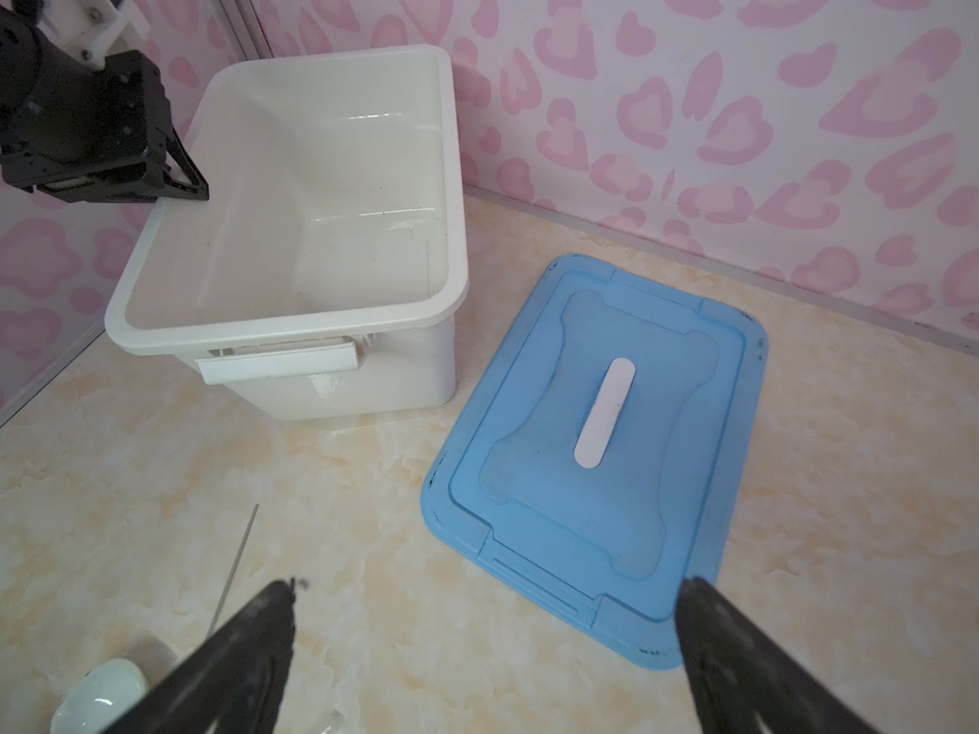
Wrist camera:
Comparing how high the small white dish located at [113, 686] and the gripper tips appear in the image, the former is lower.
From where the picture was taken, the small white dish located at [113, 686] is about 0.313 m away.
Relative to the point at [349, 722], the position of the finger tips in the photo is higher.
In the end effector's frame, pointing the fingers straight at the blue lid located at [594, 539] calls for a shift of 0.093 m right and 0.178 m down.
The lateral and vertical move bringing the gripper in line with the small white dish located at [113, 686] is 0.279 m left and 0.256 m down.
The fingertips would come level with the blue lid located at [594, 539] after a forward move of 0.177 m.
